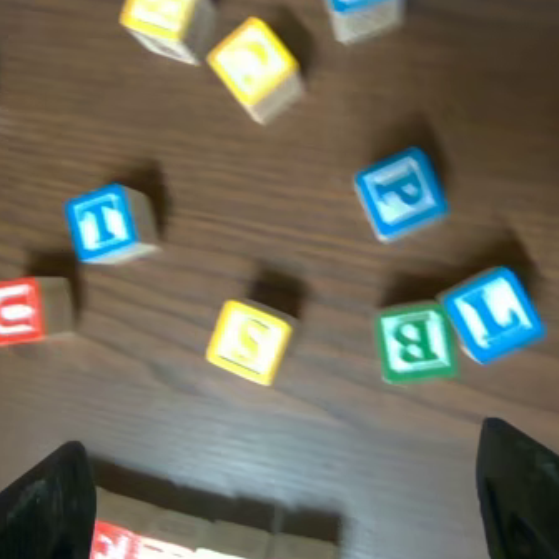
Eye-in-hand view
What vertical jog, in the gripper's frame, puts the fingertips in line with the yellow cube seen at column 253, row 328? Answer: 4.7 cm down
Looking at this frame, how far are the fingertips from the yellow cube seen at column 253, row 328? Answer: 14.6 cm
